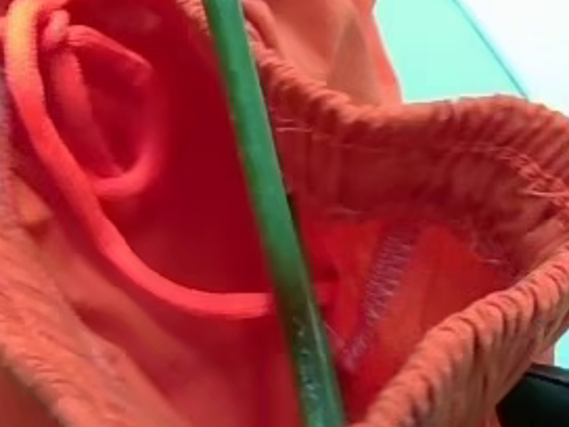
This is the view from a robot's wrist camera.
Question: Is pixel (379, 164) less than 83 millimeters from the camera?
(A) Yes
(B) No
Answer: (B) No

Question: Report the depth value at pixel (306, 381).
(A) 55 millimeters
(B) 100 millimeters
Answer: (B) 100 millimeters

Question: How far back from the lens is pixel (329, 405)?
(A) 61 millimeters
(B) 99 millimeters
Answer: (B) 99 millimeters

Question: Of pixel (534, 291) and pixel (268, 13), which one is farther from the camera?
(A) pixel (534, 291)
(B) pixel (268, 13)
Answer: (B) pixel (268, 13)

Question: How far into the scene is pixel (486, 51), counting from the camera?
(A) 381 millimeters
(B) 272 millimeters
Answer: (A) 381 millimeters

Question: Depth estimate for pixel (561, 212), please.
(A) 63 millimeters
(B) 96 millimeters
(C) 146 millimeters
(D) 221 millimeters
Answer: (B) 96 millimeters

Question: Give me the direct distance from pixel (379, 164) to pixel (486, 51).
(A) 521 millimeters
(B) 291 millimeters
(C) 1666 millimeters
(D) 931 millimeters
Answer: (B) 291 millimeters

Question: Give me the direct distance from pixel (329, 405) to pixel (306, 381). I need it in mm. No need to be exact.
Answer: 4 millimeters

